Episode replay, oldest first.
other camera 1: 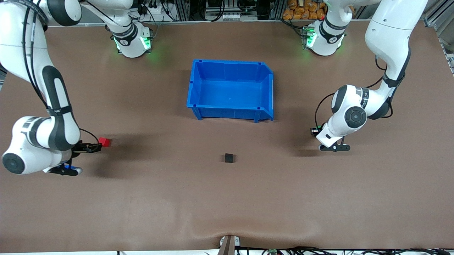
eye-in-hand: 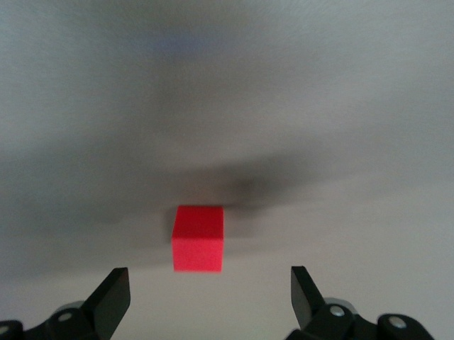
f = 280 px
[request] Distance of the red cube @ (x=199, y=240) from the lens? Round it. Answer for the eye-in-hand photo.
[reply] 7 inches
